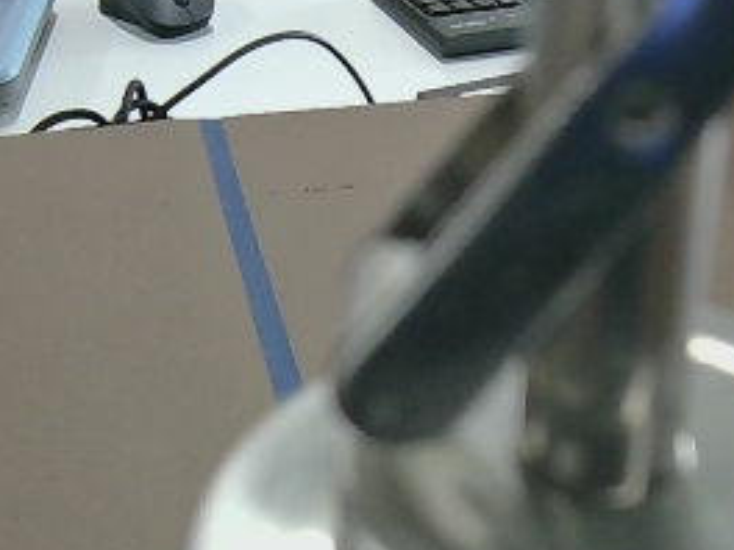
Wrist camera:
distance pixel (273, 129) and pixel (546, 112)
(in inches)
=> approximately 19.2 in
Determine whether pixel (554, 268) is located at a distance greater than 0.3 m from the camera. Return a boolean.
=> false
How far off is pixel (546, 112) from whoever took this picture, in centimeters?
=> approximately 11.2 cm
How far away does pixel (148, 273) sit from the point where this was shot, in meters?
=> approximately 0.485 m
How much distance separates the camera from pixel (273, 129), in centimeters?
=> approximately 59.2 cm
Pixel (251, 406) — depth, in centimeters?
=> approximately 41.6 cm
